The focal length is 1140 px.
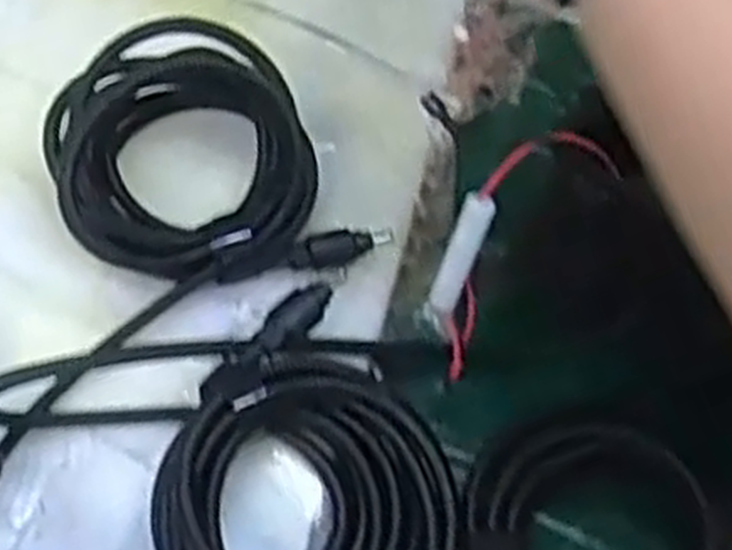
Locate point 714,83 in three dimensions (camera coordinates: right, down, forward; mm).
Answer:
(109, -60, 376)

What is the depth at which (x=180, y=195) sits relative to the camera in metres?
0.535

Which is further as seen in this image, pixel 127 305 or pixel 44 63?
pixel 44 63

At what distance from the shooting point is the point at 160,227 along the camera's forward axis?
513 millimetres

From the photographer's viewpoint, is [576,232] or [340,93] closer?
[576,232]

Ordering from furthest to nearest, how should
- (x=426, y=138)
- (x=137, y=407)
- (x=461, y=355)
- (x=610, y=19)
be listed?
(x=426, y=138) > (x=461, y=355) > (x=137, y=407) > (x=610, y=19)

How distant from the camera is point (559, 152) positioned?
0.482 metres

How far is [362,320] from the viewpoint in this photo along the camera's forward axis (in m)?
0.521

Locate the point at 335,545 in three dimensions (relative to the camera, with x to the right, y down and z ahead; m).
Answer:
(-0.012, 0.110, 0.459)

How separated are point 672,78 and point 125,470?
0.842 ft

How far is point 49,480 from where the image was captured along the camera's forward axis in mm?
458

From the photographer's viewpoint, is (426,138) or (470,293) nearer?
(470,293)

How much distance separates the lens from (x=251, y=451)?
1.573ft

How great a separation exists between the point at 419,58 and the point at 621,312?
0.191 metres

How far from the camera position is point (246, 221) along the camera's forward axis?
0.502 metres

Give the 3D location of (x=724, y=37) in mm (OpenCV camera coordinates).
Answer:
(111, -73, 371)

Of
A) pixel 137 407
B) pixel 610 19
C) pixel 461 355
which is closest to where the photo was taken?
pixel 610 19

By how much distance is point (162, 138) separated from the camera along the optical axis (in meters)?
0.547

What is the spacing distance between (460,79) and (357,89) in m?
0.054

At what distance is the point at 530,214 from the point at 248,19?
201 mm

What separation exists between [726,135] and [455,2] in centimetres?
28.0

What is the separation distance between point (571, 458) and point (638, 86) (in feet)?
0.525

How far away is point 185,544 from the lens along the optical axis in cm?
42.2
